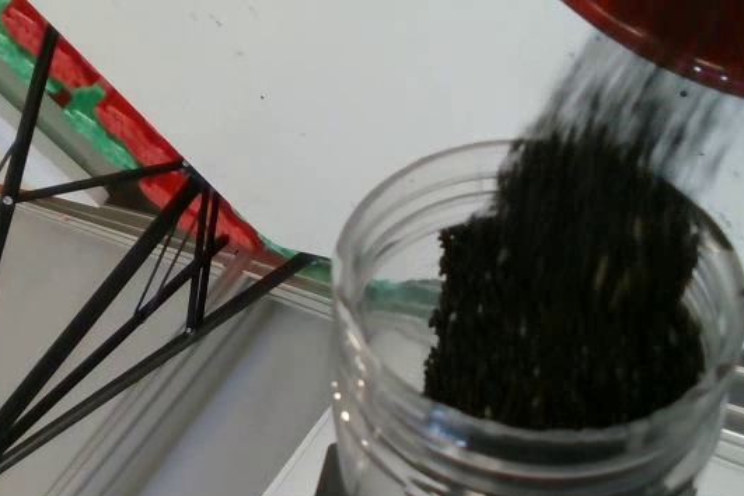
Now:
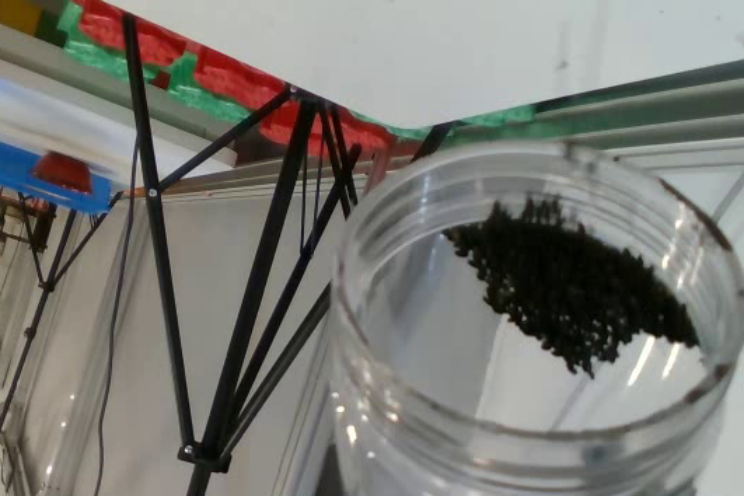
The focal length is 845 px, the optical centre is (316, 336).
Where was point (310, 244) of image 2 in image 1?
[147, 309]
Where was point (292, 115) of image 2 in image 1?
[176, 184]
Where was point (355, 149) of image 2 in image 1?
[223, 238]
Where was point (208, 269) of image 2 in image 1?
[35, 289]
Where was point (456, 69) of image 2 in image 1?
[337, 214]
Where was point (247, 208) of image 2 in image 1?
[99, 248]
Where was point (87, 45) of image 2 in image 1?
[0, 35]
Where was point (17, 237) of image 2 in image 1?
out of view
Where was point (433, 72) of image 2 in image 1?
[317, 207]
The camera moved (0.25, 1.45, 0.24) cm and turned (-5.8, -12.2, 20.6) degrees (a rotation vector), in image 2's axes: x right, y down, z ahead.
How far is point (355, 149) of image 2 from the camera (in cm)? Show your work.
In image 1: (223, 238)
Lens distortion: small
Without the rotation = (223, 238) rotated by (5.8, 12.2, -20.6) degrees = (355, 160)
Disparity in y = 160 - 149 = 11 px
Pixels from centre = 160 - 336 = -176 px
Depth = (focal length * move down - pixels from centre * move ahead) / disparity = (845 * 1.45 - (-176) * 0.24) / 11 = (1225.25 - (-42.24)) / 11 = 1267.49 / 11 = 115.2 cm
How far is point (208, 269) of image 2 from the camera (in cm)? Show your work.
In image 1: (35, 289)
Lens distortion: small
Without the rotation = (35, 289) rotated by (5.8, 12.2, -20.6) degrees = (206, 275)
Disparity in y = 275 - 269 = 6 px, too small to triangulate
Depth: about 205.2 cm
